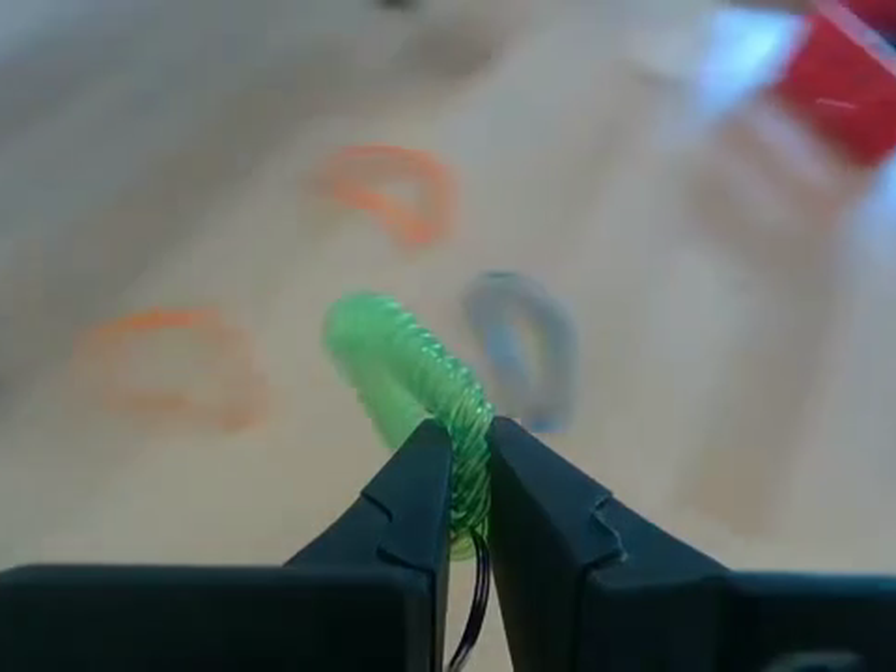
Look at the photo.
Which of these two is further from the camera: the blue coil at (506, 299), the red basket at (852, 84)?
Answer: red basket
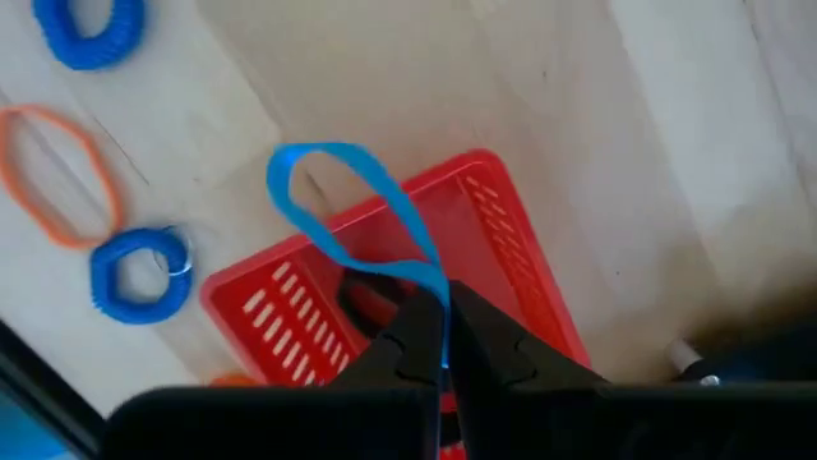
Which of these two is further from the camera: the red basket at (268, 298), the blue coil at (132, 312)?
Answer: blue coil
